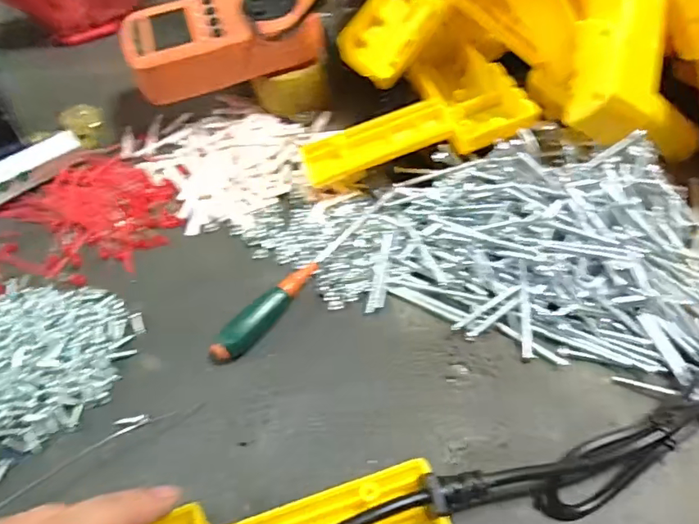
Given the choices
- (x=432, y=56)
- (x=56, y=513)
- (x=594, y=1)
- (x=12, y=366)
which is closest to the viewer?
(x=56, y=513)

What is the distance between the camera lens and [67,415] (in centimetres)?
25.5

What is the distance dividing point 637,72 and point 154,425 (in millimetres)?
325

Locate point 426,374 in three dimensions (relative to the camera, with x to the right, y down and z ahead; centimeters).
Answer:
(4.1, 6.0, 26.8)

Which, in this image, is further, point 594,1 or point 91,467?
point 594,1

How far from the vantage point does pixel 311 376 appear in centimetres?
27.3

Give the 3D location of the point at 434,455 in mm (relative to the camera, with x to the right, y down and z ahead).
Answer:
(41, 93, 240)

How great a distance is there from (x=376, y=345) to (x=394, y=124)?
0.501 ft

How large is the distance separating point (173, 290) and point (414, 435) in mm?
165

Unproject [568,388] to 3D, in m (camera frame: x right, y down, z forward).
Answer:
(0.116, 0.068, 0.267)

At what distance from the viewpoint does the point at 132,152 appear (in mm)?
372

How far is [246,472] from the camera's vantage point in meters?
0.240

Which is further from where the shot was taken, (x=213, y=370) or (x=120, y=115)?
(x=120, y=115)

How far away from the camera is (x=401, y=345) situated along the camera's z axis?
281mm

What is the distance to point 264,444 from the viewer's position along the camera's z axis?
249 millimetres

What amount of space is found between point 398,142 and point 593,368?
7.23 inches

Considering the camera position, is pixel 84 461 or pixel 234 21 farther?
pixel 234 21

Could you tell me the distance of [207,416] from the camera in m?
0.261

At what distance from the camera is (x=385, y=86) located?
0.373m

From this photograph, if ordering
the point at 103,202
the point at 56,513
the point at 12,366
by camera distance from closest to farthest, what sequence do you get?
the point at 56,513
the point at 12,366
the point at 103,202

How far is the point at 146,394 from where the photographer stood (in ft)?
0.879

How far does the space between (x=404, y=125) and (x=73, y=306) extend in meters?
0.231

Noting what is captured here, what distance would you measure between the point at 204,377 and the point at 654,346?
0.246 meters
